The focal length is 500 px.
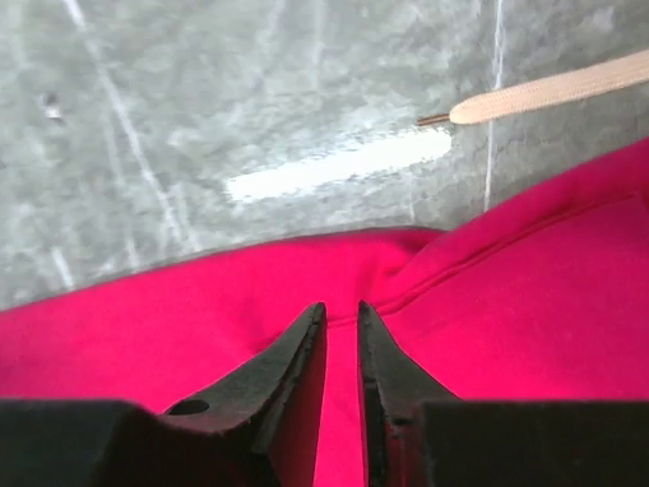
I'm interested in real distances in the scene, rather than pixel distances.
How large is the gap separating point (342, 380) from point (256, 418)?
186mm

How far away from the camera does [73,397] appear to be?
348mm

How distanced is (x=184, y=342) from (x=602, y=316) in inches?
8.41

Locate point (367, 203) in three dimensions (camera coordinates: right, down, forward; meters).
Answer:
(0.020, -0.018, 0.226)

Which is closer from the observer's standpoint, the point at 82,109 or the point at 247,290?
the point at 247,290

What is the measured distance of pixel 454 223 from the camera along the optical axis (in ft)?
0.696

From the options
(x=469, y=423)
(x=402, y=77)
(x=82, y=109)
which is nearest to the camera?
(x=469, y=423)

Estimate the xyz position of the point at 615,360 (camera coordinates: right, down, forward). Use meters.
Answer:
(0.116, 0.047, 0.191)

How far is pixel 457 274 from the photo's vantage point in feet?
0.680

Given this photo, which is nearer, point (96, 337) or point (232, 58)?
point (232, 58)

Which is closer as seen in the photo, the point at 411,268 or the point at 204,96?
the point at 411,268

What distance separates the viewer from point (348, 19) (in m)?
0.209

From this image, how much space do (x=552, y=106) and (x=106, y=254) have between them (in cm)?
25.3

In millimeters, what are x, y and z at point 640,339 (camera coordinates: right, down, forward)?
(123, 37, 185)

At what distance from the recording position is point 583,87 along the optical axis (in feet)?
0.586

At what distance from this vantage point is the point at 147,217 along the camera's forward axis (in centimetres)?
28.3

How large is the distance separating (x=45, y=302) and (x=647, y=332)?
0.342m

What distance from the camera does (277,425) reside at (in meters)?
0.072

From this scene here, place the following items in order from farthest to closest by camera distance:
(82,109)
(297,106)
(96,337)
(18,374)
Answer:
1. (18,374)
2. (96,337)
3. (82,109)
4. (297,106)

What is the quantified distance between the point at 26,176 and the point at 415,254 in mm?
247

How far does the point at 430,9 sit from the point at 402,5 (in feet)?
0.038

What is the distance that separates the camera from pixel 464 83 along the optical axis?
0.643 feet

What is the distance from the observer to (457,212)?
0.210 m
